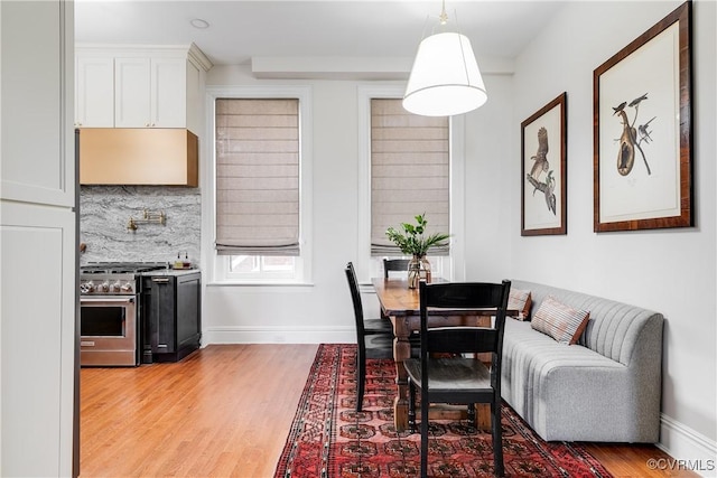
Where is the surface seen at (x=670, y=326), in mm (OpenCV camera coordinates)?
(1629, 456, 2188)

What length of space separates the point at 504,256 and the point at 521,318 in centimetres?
123

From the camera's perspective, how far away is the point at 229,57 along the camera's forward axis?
4.34 m

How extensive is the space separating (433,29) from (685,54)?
6.91 feet

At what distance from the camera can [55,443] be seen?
4.23 feet

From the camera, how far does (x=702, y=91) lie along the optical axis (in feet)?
6.54

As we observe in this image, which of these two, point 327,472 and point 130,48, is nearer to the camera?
point 327,472

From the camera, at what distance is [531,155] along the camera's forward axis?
3.95m

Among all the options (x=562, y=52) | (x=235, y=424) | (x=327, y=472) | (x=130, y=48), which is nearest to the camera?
(x=327, y=472)

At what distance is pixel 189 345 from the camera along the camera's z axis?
13.5 feet

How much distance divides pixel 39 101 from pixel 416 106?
2207mm

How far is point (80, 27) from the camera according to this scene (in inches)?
145

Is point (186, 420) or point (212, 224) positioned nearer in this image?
point (186, 420)

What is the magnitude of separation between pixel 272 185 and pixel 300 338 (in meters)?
1.68

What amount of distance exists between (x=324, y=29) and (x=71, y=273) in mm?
3156

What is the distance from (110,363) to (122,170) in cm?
180

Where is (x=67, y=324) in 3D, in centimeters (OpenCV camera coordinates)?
(-93, 27, 134)

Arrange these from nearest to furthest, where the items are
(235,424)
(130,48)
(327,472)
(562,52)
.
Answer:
(327,472), (235,424), (562,52), (130,48)

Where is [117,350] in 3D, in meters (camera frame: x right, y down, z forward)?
(-2.15, 1.00, 3.73)

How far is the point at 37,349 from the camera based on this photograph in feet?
3.96

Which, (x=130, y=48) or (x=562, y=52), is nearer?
(x=562, y=52)

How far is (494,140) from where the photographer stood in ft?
14.7

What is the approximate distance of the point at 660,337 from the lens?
7.29 ft
